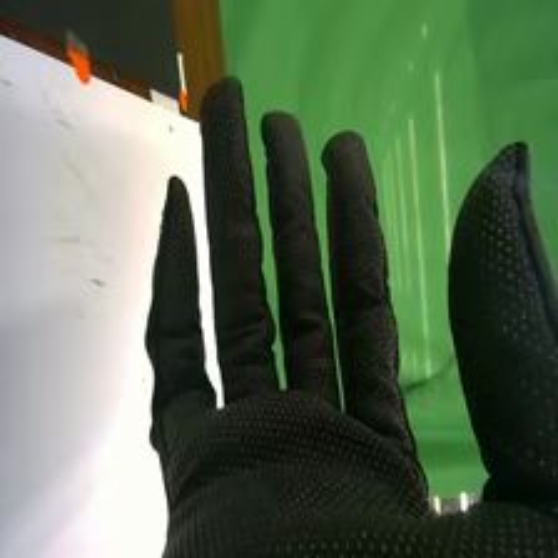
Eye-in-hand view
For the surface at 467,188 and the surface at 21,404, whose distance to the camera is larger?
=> The surface at 467,188.
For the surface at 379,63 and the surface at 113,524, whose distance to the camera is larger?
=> The surface at 379,63.
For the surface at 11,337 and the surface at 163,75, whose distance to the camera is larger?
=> The surface at 163,75.
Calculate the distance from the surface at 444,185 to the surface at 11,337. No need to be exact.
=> 130 centimeters.
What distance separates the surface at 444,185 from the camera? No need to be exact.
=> 114 centimeters.
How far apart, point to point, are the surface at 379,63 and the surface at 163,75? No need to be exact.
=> 102 centimeters.
